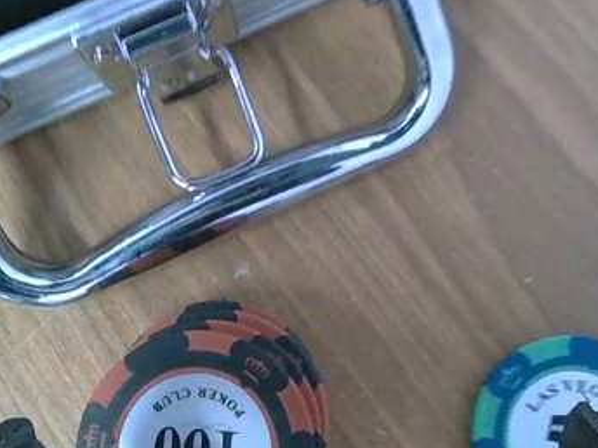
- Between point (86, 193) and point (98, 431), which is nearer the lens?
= point (98, 431)
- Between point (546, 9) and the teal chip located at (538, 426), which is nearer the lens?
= teal chip located at (538, 426)
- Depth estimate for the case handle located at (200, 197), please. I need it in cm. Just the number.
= 13.3
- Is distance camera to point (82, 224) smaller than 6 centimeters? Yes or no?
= No.
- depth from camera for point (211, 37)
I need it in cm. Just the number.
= 13.3
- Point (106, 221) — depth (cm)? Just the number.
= 14.5
